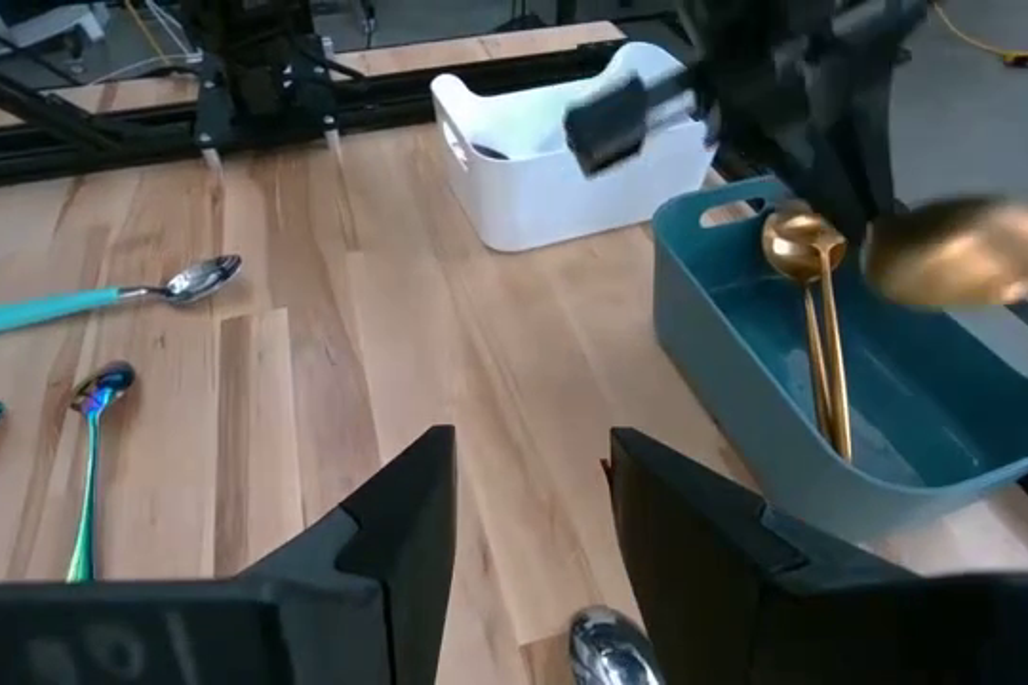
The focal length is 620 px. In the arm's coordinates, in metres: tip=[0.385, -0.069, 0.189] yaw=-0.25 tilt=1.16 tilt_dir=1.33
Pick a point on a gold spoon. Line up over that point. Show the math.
Gold spoon: at (975, 250)
Where the gripper would land: below the picture
Error right in the picture ≈ 0.163 m
Error up in the picture ≈ 0.112 m
Picture right, in the arm's axes = (cos(yaw), sin(yaw)) = (cos(-0.25), sin(-0.25)) = (0.969, -0.247)
Picture up, in the arm's axes = (-sin(yaw), cos(yaw)) = (0.247, 0.969)
Move = error right × picture right + error up × picture up = 0.163 × (0.969, -0.247) + 0.112 × (0.247, 0.969) = (0.186, 0.068) m
New position = tip + move = (0.385, -0.069) + (0.186, 0.068) = (0.571, -0.001) m
Distance to move = √(0.186² + 0.068²) = 0.198 m
Already lined up (within 0.02 m)? 0.198 ≥ 0.02, so no
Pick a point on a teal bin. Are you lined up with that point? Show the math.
Teal bin: at (958, 425)
Where the gripper would land: below the picture
Error right in the picture ≈ 0.244 m
Error up in the picture ≈ 0.140 m
Picture right, in the arm's axes = (cos(yaw), sin(yaw)) = (cos(-0.25), sin(-0.25)) = (0.969, -0.247)
Picture up, in the arm's axes = (-sin(yaw), cos(yaw)) = (0.247, 0.969)
Move = error right × picture right + error up × picture up = 0.244 × (0.969, -0.247) + 0.140 × (0.247, 0.969) = (0.271, 0.075) m
New position = tip + move = (0.385, -0.069) + (0.271, 0.075) = (0.656, 0.006) m
Distance to move = √(0.271² + 0.075²) = 0.281 m
Lined up (within 0.02 m)? 0.281 ≥ 0.02, so no
